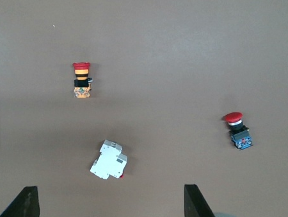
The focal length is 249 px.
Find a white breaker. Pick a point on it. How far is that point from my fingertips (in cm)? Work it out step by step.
Where the fingertips would meet: at (111, 189), depth: about 16.4 cm
White breaker: at (109, 161), depth: about 55.8 cm
Ahead = object depth - fingertip depth = 55.8 - 16.4 = 39.4 cm
Right of the fingertips: about -3.0 cm
Down from the fingertips: about 8.0 cm
Straight-line distance = sqrt(ahead^2 + right^2 + down^2) = sqrt(39.4^2 + (-3.0)^2 + 8.0^2) = 40.3 cm
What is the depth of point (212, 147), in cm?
57.7
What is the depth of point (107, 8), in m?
0.549
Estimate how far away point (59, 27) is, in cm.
56.0
